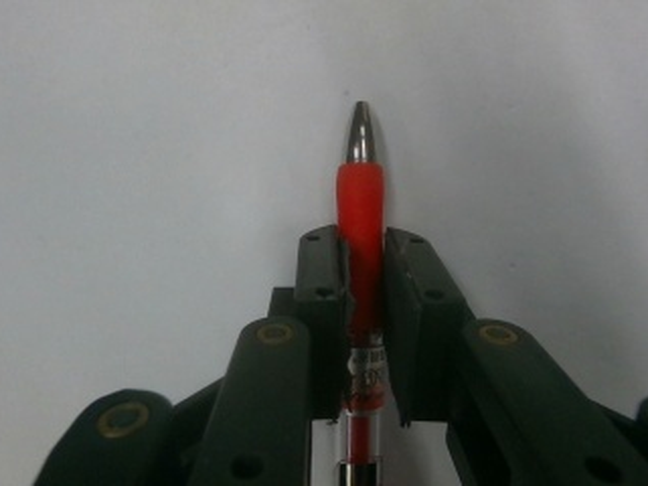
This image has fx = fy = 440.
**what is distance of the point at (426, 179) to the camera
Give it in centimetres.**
approx. 11.5 cm

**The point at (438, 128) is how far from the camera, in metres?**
approx. 0.116 m

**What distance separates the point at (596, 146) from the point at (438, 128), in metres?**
approx. 0.041 m

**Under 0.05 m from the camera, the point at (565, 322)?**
no

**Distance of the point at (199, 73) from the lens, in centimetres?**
approx. 11.8 cm

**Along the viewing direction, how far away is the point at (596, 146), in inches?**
approx. 4.5 in

